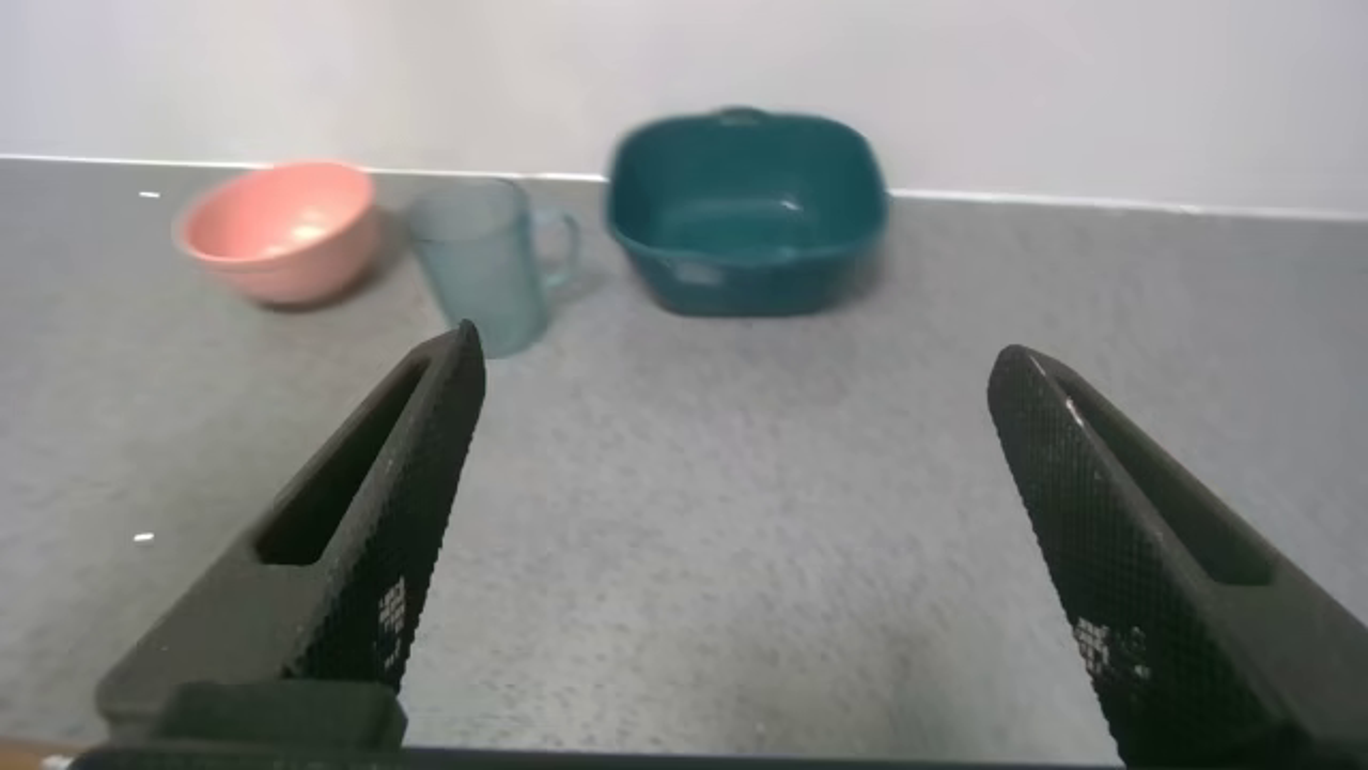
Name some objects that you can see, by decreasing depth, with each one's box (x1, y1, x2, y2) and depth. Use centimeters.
teal plastic container: [607, 109, 887, 317], 63.2 cm
pink bowl: [177, 160, 378, 304], 60.4 cm
blue translucent mug: [408, 180, 579, 357], 44.3 cm

